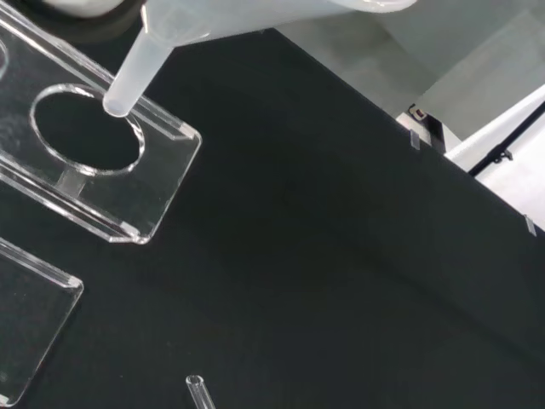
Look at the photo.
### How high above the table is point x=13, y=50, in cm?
18.5 cm.

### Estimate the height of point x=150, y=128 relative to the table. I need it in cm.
18.5 cm.

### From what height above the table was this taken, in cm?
34.5 cm.

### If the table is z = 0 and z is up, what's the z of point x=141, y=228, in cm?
18.6 cm.

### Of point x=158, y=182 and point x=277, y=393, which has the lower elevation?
Point x=277, y=393.

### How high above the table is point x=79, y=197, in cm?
18.4 cm.

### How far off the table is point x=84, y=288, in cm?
0.0 cm.

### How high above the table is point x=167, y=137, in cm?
18.4 cm.

